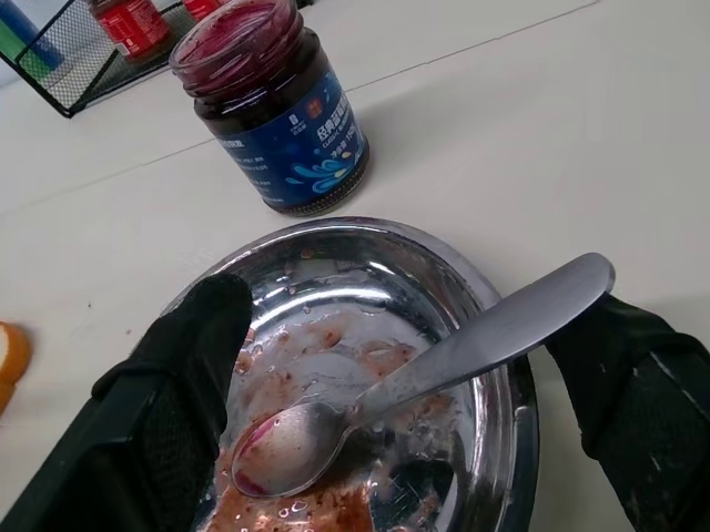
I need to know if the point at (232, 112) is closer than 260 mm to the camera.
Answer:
yes
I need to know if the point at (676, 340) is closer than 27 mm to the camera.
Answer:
no
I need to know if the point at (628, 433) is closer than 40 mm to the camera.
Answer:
no
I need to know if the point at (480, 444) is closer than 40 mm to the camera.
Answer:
no
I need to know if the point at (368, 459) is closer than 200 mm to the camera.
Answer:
yes
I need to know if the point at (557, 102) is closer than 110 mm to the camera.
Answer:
no
